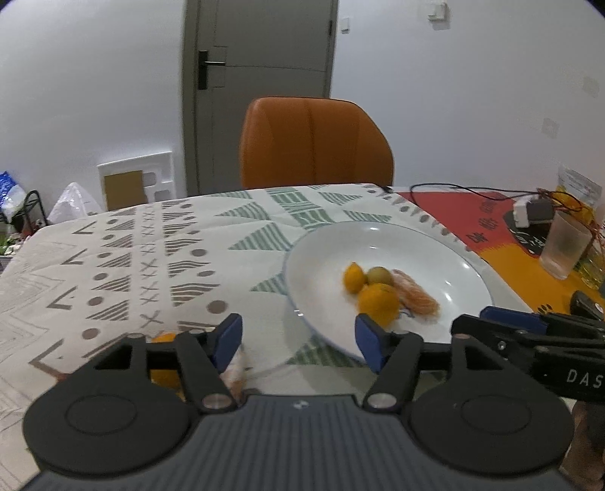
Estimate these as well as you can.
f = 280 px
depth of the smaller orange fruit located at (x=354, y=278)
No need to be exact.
0.27 m
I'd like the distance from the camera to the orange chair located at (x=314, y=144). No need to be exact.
0.75 m
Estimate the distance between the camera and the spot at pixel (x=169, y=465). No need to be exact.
0.04 m
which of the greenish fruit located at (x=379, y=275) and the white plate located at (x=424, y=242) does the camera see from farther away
the white plate
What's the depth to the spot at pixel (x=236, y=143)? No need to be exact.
1.53 m
